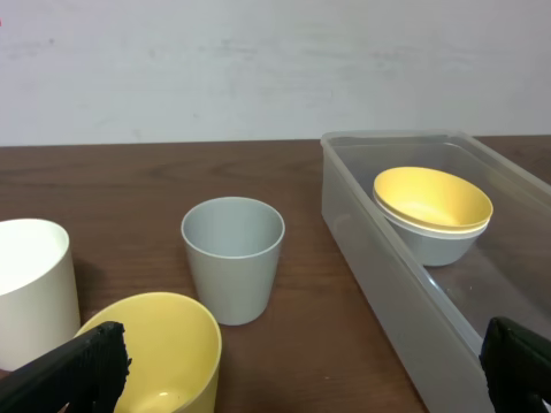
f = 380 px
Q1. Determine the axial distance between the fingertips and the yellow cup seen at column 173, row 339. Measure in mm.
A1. 101 mm

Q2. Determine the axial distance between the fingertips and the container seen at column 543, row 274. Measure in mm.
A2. 211 mm

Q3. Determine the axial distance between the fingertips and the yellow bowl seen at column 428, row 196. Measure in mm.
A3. 312 mm

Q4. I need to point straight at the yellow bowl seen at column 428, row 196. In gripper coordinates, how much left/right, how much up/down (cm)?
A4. 14.8 cm right, 10.2 cm down

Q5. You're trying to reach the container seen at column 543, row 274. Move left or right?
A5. right

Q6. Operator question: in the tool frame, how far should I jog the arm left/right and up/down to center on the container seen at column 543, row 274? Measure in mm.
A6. 229 mm right, 136 mm down

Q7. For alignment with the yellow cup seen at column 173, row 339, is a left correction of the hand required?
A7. yes

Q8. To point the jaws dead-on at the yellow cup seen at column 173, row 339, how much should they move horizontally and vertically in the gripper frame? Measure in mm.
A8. 77 mm left, 105 mm down

